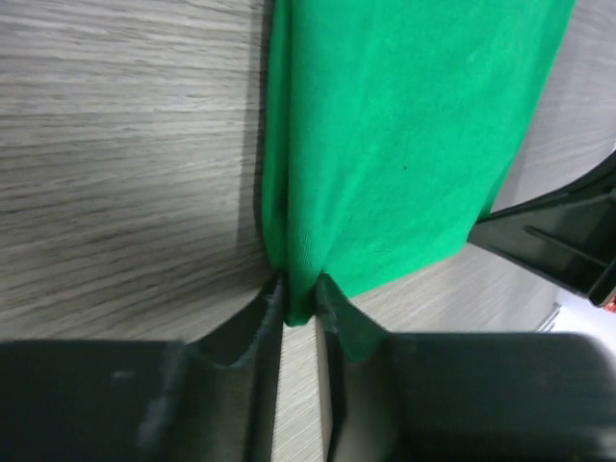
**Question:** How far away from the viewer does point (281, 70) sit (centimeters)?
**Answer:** Somewhere near 11.4 centimeters.

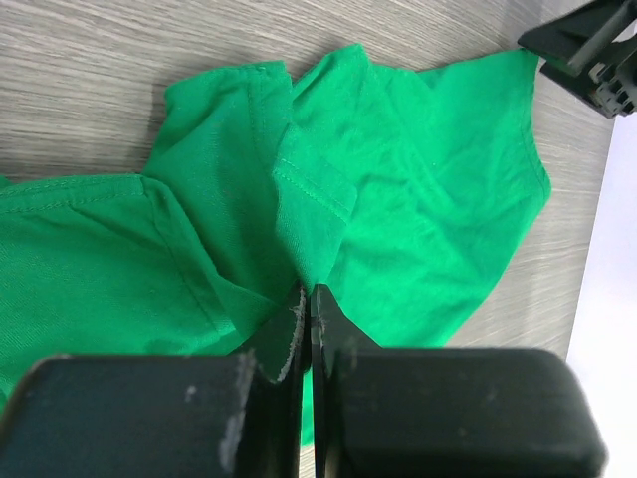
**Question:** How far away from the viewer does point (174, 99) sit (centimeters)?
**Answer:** Somewhere near 18.1 centimeters.

